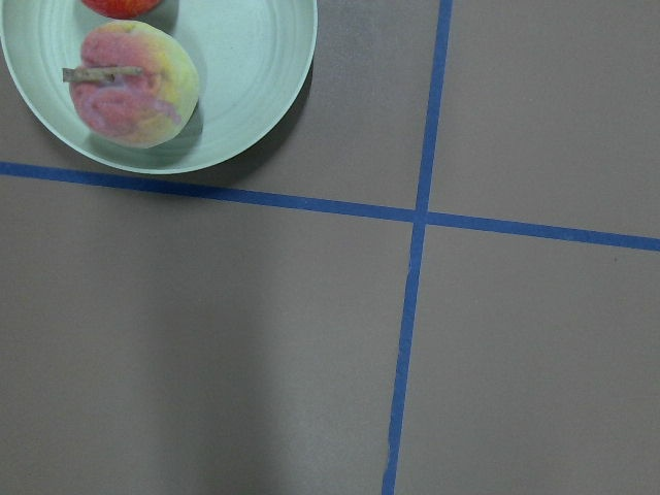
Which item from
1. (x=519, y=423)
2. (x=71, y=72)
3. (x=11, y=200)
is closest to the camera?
(x=71, y=72)

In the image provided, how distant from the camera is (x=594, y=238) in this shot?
1.303ft

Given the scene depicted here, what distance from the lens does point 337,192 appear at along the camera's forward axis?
15.14 inches

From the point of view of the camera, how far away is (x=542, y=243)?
394 mm

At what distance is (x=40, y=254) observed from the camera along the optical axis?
0.372 meters

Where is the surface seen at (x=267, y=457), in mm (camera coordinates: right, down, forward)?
(-51, 172, 386)

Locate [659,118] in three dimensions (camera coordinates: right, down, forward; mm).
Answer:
(277, -107, 398)

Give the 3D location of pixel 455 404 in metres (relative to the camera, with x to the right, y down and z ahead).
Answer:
(0.103, 0.132, 0.393)

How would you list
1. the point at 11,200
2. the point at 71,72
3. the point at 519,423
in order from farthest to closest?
the point at 519,423
the point at 11,200
the point at 71,72

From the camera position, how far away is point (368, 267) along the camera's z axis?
15.24 inches

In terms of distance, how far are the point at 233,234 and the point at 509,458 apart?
11.61 inches

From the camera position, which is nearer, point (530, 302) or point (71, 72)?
point (71, 72)

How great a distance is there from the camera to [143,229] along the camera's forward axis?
1.235 feet

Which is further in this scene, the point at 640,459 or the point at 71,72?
the point at 640,459

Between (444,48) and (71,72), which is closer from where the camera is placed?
(71,72)

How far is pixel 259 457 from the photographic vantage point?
1.265ft

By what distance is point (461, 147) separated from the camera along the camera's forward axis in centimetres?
38.9

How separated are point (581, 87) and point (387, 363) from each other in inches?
11.00

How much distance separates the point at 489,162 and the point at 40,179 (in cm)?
35.8

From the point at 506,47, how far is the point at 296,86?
179mm

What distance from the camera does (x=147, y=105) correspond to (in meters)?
0.301

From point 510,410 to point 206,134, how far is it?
333mm

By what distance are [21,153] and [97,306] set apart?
0.438ft
